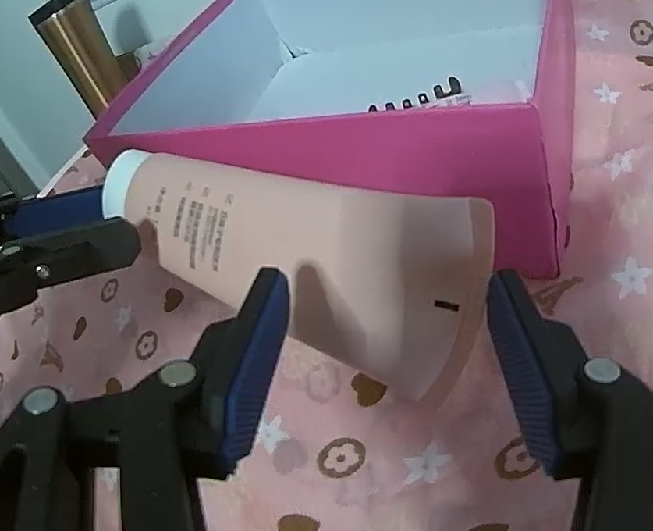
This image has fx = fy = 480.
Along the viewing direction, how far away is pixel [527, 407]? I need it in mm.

Looks like 84 mm.

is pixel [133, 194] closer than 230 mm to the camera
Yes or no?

yes

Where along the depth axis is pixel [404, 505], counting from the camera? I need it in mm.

The camera is 177 mm from pixel [404, 505].

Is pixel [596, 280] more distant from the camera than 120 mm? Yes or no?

yes

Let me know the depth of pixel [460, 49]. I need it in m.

Estimated at 0.347 m.

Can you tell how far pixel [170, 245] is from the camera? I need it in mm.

Pixel [170, 245] sits about 168 mm away.

